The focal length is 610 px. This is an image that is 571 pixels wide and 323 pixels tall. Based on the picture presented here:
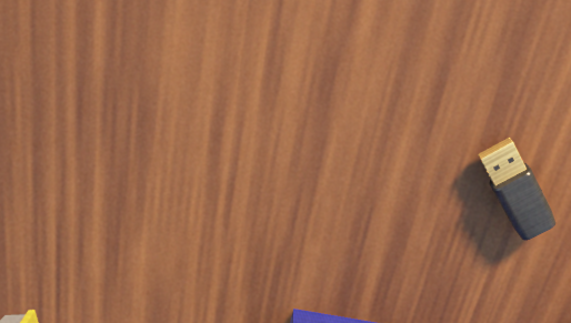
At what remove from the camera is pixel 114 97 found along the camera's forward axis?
20.2cm

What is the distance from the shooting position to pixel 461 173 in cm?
20.8

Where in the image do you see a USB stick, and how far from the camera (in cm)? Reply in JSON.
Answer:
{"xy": [517, 190], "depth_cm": 19.9}

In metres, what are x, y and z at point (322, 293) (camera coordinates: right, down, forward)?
(0.014, 0.051, 0.231)

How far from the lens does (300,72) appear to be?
196 mm

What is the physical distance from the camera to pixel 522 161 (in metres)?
0.197

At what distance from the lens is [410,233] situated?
219 millimetres

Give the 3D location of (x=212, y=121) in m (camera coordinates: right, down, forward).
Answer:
(-0.024, -0.013, 0.204)

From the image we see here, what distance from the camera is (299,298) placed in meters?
0.232

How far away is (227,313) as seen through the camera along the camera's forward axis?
0.236 meters

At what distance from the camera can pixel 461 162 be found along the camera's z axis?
8.12 inches

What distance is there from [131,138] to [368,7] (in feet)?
0.290
